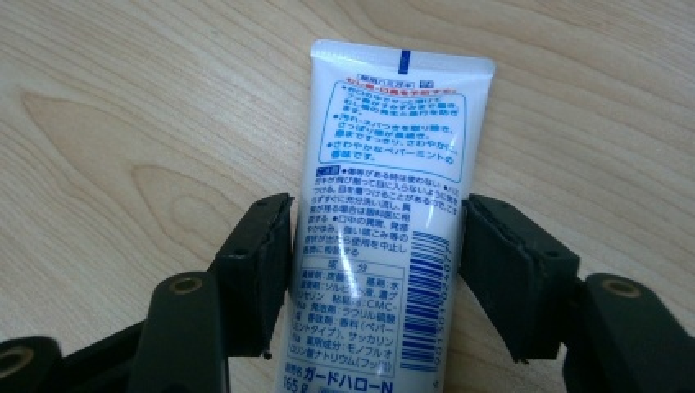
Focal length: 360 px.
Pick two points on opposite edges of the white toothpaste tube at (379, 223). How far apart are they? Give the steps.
Real size ≈ 3.9 cm
Edge pixels: (299, 215), (462, 233)
Apparent size = √((462 − 299)² + (233 − 215)²) = 164 px
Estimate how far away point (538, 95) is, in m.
0.123
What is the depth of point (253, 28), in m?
0.135
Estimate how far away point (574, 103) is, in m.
0.121
